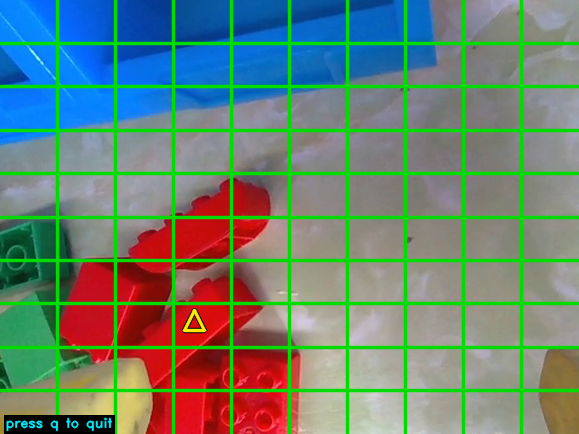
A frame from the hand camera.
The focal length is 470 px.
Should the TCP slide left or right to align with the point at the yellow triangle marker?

Left for the point at the yellow triangle marker.

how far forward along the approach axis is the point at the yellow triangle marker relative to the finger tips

About 9.3 centimetres, forward only.

